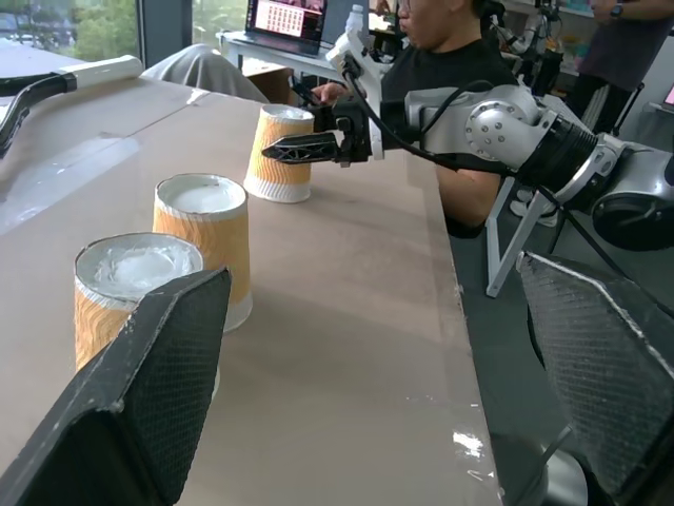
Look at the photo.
How far from the camera would you say the seated person at (452,63) is?
=> 87.3 centimetres
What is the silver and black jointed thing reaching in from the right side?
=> It is a robot arm with a black gripper at its end.
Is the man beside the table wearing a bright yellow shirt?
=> No, his shirt is black.
How far apart, point to point, are the cup at (280,181) and the seated person at (452,63)?
=> 61.6 centimetres
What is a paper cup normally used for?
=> Holding drinks
